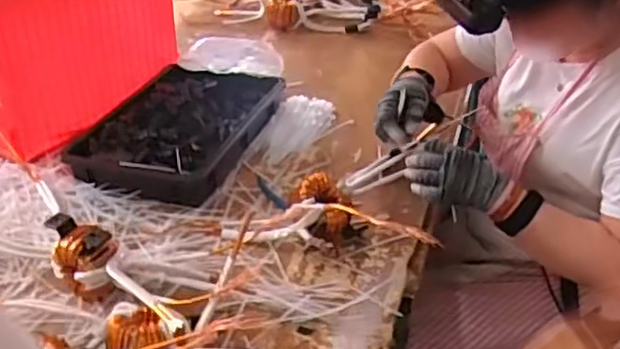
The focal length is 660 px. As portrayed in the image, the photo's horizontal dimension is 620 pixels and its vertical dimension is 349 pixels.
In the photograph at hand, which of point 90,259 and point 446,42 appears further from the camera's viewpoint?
point 446,42

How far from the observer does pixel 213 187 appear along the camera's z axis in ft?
3.354

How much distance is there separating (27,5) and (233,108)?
0.393 m

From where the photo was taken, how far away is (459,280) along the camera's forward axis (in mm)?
1071

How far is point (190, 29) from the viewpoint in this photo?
167.9 cm

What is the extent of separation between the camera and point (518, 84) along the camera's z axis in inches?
41.86

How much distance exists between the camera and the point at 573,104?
93.3 centimetres

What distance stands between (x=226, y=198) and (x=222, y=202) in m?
0.010

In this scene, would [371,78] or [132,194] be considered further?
[371,78]

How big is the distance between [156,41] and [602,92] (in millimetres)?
785

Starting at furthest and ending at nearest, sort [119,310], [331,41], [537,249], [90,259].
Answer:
1. [331,41]
2. [537,249]
3. [90,259]
4. [119,310]

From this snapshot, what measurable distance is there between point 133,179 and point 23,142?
0.707ft

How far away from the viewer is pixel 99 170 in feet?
3.353

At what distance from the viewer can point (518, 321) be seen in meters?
1.026

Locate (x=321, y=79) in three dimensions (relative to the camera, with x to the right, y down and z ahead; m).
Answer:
(0.026, -0.206, 1.430)

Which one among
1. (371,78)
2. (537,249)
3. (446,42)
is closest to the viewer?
(537,249)

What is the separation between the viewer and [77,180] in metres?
1.044

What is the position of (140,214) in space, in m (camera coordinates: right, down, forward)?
(-0.255, 0.060, 0.990)

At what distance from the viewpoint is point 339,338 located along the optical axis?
766mm

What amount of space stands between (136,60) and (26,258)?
0.476 metres

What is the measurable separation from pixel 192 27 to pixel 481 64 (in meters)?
0.835

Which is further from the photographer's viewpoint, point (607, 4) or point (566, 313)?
point (566, 313)

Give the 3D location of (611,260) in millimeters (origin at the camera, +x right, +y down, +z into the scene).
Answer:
(400, 114, 871)
